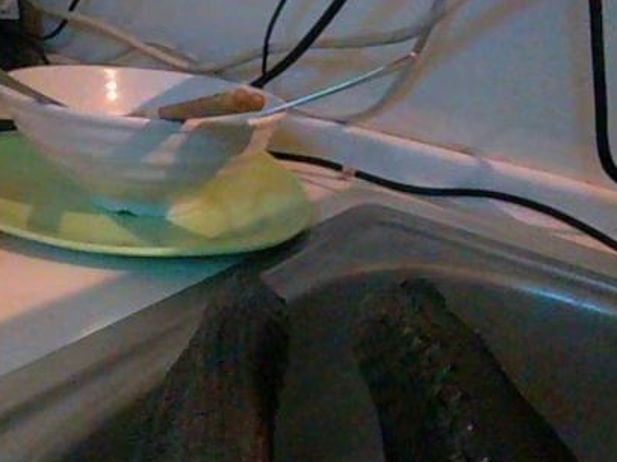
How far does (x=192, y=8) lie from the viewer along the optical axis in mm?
506

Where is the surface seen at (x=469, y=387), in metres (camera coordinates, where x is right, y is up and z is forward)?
(0.019, -0.018, 0.070)

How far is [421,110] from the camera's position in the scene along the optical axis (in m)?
0.43

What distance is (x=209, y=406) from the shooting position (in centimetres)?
6.7

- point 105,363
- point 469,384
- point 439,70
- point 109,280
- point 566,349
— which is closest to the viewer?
point 469,384

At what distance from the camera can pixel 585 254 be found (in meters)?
0.38

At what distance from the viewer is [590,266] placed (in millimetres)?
364

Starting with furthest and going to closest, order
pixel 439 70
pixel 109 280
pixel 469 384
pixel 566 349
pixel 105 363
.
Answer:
pixel 439 70 > pixel 566 349 > pixel 109 280 > pixel 105 363 > pixel 469 384

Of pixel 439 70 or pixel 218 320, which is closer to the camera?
pixel 218 320

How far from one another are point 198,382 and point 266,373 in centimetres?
1.0

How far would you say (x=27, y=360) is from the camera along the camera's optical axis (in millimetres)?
205

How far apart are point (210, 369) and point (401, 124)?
38.9 centimetres

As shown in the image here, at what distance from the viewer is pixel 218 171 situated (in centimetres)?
30.6

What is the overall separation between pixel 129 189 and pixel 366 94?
0.21 m

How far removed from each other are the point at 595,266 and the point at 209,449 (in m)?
0.35

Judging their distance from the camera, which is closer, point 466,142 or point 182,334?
point 182,334

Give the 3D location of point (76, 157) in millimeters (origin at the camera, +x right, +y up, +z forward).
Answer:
(-112, 35, 285)

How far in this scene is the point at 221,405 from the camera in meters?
0.07

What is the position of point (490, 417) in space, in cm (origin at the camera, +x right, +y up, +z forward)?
(2.0, -2.1, 6.6)

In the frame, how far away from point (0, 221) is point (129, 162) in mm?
73

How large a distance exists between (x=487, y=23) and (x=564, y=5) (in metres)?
0.05

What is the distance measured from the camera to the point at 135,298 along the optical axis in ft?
0.84

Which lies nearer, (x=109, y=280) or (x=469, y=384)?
(x=469, y=384)
